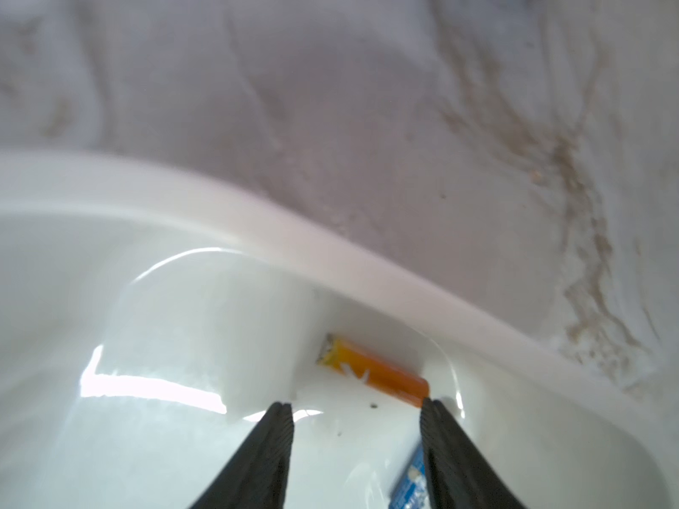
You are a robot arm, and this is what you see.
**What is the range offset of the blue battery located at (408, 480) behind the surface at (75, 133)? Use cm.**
The blue battery located at (408, 480) is farther by 3.3 cm.

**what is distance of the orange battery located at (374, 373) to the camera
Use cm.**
10.3 cm or so.

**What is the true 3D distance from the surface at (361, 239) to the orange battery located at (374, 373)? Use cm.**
I'd say 4.5 cm.

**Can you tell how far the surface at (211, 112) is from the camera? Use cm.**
Estimated at 8.7 cm.

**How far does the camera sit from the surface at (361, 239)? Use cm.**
10.1 cm from the camera.

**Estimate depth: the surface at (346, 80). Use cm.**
9.1 cm, roughly.

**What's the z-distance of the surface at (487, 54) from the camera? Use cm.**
The camera is 9.8 cm from the surface at (487, 54).

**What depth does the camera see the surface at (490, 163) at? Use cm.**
About 10.5 cm from the camera.

